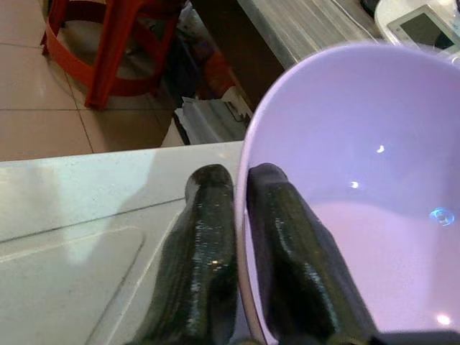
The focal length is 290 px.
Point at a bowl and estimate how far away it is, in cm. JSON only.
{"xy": [358, 123], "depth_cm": 13.6}
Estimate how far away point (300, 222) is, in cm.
6.5
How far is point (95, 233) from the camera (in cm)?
10.0
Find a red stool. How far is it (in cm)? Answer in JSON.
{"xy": [118, 14], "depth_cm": 81.2}
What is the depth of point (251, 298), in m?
0.070
